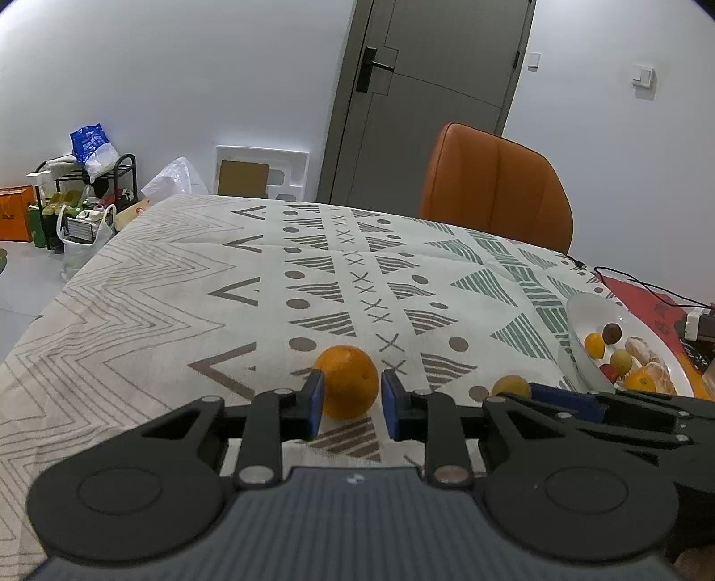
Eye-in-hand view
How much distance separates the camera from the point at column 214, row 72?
118.8 cm
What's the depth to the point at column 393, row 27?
115.8 cm
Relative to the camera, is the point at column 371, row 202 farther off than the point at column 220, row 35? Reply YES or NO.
YES
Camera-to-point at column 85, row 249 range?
111.7 cm
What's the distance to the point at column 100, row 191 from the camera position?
127.4 cm
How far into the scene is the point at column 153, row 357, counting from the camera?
18.6 cm
